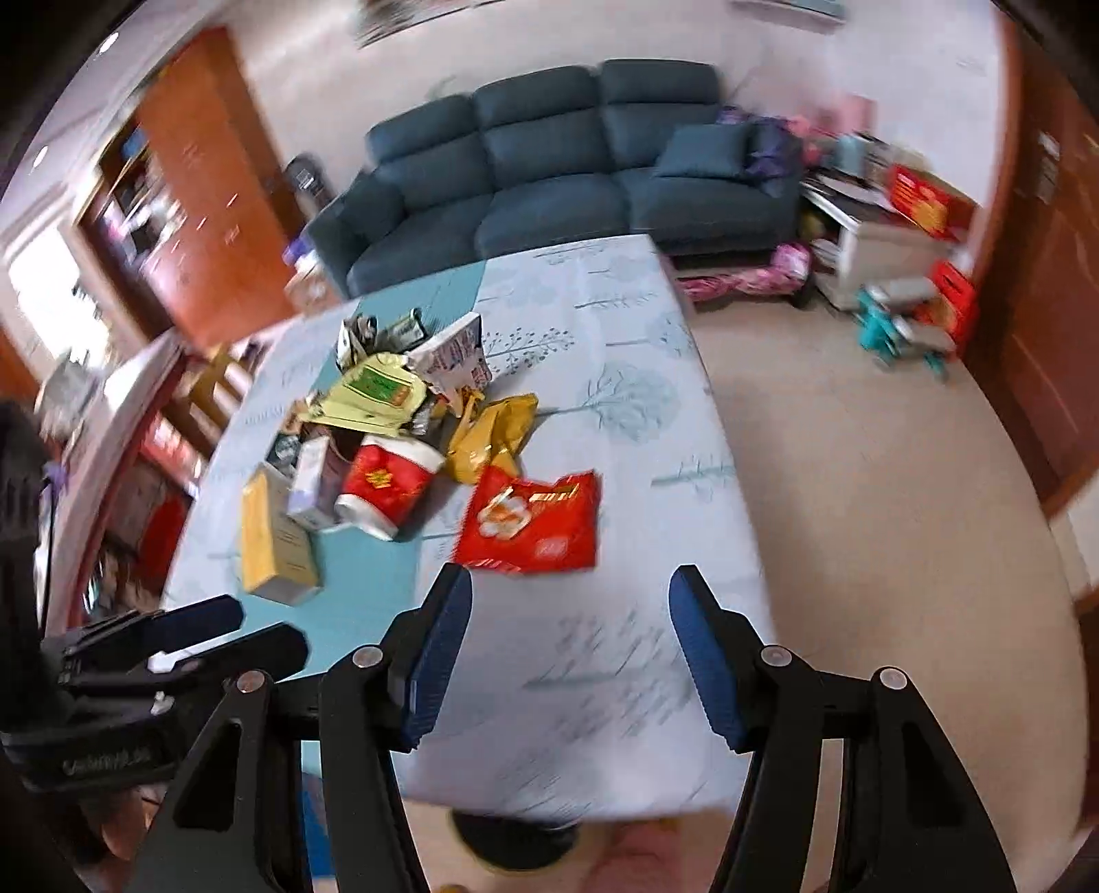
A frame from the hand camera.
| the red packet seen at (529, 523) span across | 12 cm. |
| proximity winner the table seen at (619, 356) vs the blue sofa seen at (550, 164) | The table. |
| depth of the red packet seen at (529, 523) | 35 cm. |
